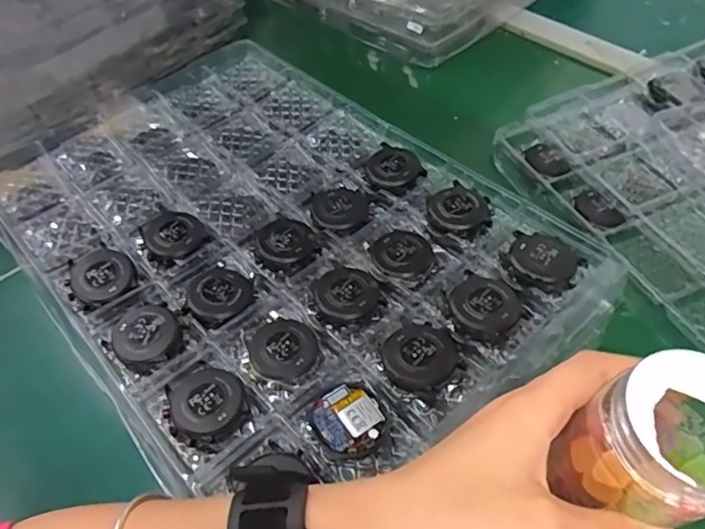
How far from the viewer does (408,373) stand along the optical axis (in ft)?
1.06

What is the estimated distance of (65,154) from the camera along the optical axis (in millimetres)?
489

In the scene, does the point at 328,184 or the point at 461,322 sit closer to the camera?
the point at 461,322

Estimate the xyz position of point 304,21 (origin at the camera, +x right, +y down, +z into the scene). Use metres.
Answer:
(-0.066, -0.331, 0.745)

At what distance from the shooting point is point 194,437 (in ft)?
1.03

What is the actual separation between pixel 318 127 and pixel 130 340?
26.3 centimetres

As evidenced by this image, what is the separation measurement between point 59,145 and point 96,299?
7.82 inches

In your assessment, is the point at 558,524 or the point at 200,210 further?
the point at 200,210

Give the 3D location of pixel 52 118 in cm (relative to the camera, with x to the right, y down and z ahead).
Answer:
(-30.9, -15.0, 55.2)

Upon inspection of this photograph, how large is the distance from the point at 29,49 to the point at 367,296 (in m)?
0.42

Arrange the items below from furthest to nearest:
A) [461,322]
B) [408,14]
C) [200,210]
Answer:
1. [408,14]
2. [200,210]
3. [461,322]

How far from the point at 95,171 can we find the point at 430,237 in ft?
0.98

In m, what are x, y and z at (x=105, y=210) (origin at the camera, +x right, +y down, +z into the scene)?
(-0.204, -0.045, 0.445)

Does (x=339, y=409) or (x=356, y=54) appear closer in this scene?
(x=339, y=409)

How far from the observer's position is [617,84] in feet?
1.80

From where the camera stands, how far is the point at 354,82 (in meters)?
0.73

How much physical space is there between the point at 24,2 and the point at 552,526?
1.943 feet

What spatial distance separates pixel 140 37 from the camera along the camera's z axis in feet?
1.95

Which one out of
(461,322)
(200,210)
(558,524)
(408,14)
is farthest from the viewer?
(408,14)

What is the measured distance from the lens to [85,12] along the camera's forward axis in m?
0.53

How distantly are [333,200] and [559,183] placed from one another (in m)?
0.23

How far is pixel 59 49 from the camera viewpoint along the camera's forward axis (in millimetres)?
528

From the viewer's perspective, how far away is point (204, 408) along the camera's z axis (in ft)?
1.04
